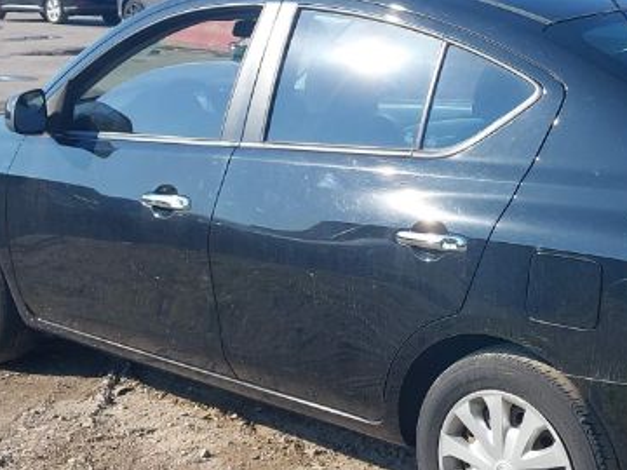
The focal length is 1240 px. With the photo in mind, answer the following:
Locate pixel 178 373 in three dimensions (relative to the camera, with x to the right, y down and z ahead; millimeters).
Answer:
(-502, 521, 4723)

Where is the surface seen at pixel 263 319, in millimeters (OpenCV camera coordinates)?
(-165, 286, 4220)

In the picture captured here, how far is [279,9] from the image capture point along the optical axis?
14.5ft

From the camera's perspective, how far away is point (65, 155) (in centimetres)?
504

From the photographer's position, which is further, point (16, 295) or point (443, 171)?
point (16, 295)

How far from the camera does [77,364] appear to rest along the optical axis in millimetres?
5776

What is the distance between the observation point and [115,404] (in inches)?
207

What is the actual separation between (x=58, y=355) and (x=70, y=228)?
1084mm

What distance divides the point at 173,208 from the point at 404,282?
43.7 inches

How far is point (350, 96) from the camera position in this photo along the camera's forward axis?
13.5 feet

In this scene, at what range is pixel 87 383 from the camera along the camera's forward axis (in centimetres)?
551

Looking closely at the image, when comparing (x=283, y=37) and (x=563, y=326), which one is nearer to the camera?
(x=563, y=326)

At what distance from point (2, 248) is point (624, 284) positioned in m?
3.04

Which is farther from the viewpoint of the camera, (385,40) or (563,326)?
(385,40)

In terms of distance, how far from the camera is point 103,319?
4.92 metres

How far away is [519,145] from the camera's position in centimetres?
358

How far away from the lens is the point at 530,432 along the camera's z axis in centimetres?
347

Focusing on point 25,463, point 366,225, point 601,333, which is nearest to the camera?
point 601,333

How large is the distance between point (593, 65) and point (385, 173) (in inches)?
28.7

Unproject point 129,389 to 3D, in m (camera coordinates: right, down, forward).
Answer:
(-0.78, 0.66, 5.43)

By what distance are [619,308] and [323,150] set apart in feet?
4.20

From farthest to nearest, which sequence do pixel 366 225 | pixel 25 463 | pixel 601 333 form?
pixel 25 463 → pixel 366 225 → pixel 601 333

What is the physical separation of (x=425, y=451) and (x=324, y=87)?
128 cm
